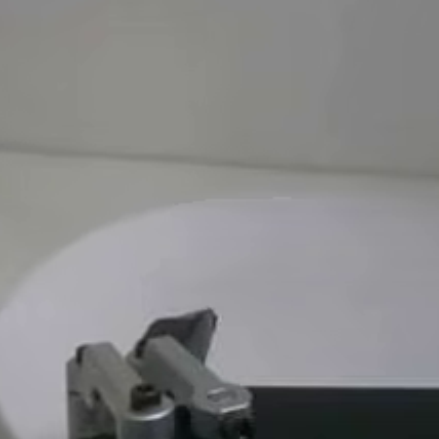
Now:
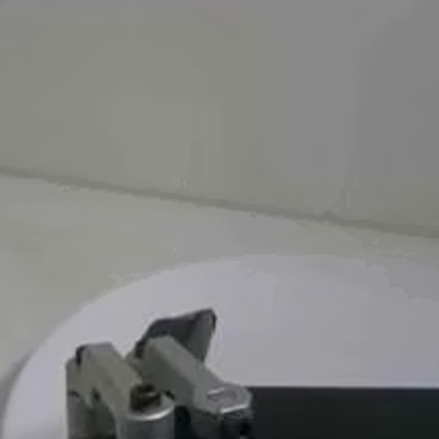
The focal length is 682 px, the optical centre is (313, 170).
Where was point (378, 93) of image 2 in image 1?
[346, 43]
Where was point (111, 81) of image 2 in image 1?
[92, 52]
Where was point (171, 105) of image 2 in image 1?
[150, 71]
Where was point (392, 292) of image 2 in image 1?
[360, 222]
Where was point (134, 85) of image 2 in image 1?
[113, 54]
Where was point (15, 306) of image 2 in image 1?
[9, 257]
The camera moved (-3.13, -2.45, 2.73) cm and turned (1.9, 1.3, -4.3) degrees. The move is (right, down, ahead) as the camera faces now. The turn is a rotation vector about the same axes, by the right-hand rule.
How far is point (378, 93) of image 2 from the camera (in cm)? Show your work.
In image 1: (346, 43)
Lens distortion: small
Without the rotation = (346, 43) rotated by (-1.9, -1.3, 4.3) degrees = (339, 69)
Disparity in x = 339 − 378 = -39 px
Pixels from centre = 339 − 313 = 26 px
Depth = (focal length × move right − pixels from centre × move ahead) / disparity = (682 × (-3.13) − 26 × 2.73) / (-39) = (-2134.66 − 70.98) / (-39) = -2205.64 / (-39) = 56.6 cm
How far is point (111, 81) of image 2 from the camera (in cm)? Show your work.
In image 1: (92, 52)
Lens distortion: small
Without the rotation = (92, 52) rotated by (-1.9, -1.3, 4.3) degrees = (85, 58)
Disparity in x = 85 − 111 = -26 px
Pixels from centre = 85 − 313 = -228 px
Depth = (focal length × move right − pixels from centre × move ahead) / disparity = (682 × (-3.13) − (-228) × 2.73) / (-26) = (-2134.66 − (-622.44)) / (-26) = -1512.22 / (-26) = 58.2 cm
